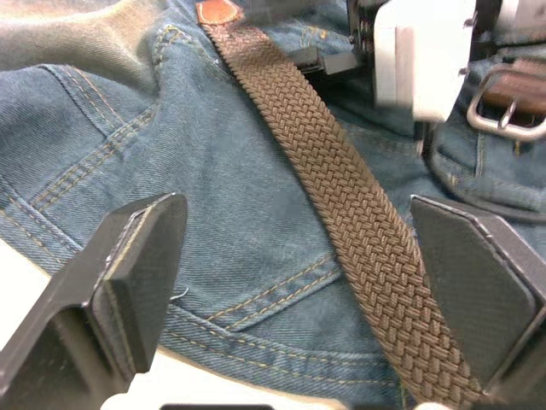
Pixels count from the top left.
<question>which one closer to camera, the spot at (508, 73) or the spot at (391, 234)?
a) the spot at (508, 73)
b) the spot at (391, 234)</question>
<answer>b)</answer>
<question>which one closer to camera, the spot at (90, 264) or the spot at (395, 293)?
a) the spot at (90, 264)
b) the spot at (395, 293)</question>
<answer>a)</answer>
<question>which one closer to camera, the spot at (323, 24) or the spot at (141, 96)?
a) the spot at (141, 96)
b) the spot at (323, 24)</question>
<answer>a)</answer>
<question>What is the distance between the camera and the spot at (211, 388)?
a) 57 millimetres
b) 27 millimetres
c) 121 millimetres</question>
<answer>c)</answer>
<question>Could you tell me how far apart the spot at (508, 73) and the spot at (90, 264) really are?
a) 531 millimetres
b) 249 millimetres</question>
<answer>b)</answer>
